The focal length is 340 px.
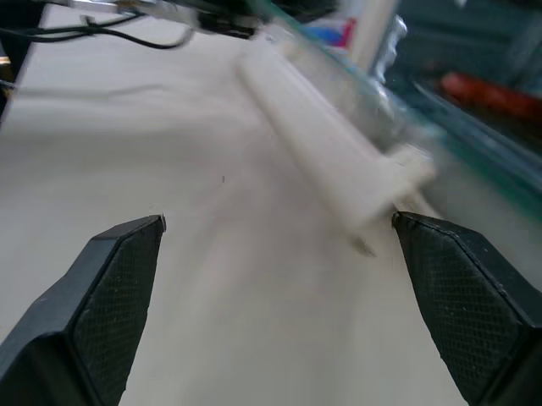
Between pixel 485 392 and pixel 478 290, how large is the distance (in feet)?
0.061

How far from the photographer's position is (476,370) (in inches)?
2.54

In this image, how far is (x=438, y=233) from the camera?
0.259ft

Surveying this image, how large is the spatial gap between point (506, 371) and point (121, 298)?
7.5 centimetres

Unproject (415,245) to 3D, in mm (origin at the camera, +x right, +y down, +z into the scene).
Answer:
(40, 12, 90)

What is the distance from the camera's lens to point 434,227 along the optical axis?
82mm

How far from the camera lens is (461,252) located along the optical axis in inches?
2.74

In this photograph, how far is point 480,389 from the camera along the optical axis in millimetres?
63

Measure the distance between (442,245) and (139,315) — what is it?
73 millimetres

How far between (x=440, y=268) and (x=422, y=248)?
1.0 centimetres

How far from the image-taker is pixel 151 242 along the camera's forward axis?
9.0cm

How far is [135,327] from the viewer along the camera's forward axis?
0.076 meters

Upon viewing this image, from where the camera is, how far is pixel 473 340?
65mm

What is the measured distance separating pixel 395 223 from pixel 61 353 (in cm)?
9.2

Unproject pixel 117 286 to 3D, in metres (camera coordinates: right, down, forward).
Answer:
(-0.031, 0.017, 0.069)

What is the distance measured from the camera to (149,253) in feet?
0.289

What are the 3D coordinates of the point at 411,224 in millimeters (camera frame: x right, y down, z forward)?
(40, 6, 93)
